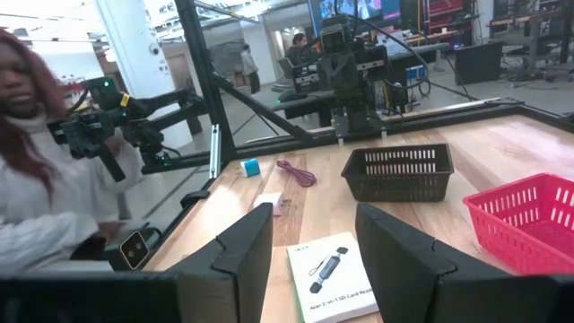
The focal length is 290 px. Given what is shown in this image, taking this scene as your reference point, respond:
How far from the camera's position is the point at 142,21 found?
3.619 meters

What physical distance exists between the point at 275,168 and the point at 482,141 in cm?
44.0

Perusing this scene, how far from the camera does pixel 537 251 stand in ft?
0.820

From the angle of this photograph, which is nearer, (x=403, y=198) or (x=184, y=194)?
(x=403, y=198)

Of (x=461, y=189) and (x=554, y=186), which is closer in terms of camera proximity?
(x=554, y=186)

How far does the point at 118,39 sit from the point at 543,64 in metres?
5.079

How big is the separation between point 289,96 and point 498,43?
369.8 cm

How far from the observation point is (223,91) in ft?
2.580

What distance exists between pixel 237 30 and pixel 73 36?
190.4cm

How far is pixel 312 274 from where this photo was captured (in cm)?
32.2

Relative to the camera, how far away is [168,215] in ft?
2.100

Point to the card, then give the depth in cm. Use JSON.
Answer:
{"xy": [327, 273], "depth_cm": 32.0}

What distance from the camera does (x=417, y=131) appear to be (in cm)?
71.3

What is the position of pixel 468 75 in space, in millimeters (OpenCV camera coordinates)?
(2332, -1128, 3727)

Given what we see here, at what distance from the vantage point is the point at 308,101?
3.607 ft

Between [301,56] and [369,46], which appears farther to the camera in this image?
[301,56]

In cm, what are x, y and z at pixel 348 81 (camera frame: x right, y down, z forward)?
(11.4, -15.5, 54.9)

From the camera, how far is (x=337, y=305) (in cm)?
27.8
